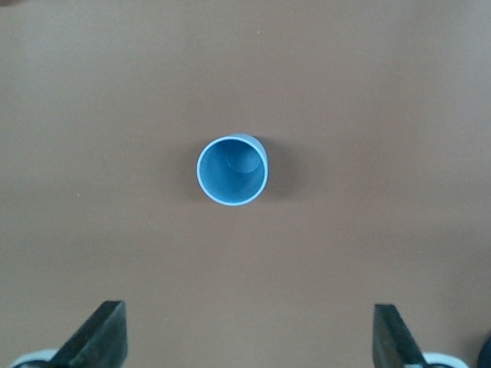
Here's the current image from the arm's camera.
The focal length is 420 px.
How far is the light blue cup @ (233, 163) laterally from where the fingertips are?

Maybe 0.050 m to the left.

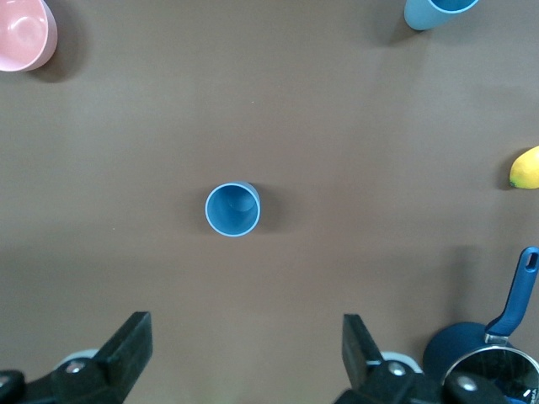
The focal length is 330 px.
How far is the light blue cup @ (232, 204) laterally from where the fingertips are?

Maybe 0.053 m to the left.

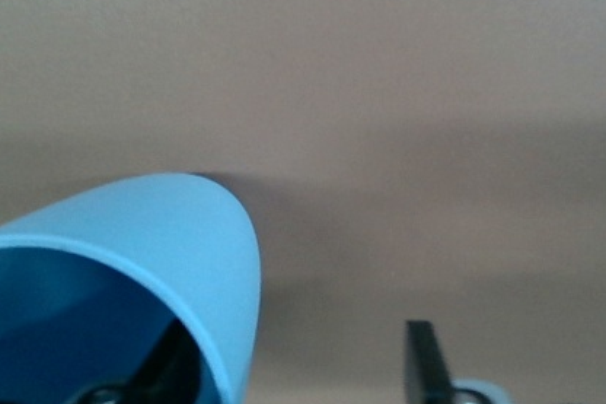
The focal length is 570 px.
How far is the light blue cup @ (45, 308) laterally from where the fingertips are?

Maybe 0.084 m to the left.

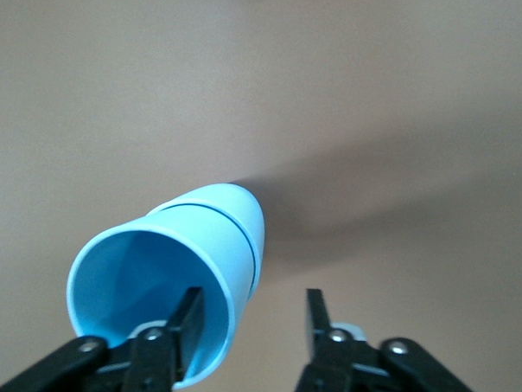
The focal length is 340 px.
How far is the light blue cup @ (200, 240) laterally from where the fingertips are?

Maybe 0.023 m to the left.

